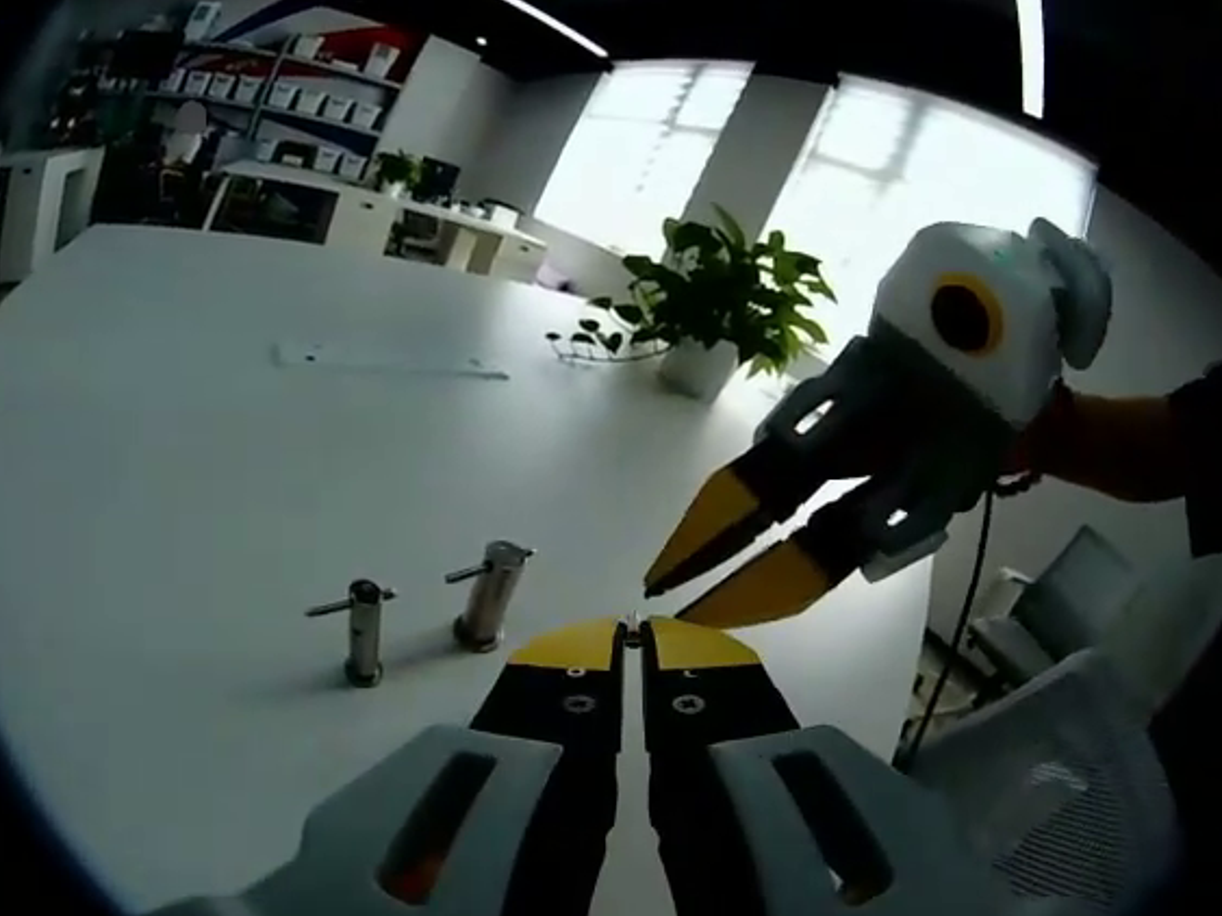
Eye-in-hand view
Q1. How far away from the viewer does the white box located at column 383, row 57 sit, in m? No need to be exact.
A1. about 3.14 metres

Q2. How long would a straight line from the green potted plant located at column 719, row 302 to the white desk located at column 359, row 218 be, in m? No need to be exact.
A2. about 2.42 metres

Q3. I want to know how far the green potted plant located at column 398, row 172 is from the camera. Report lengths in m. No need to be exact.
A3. about 2.54 metres

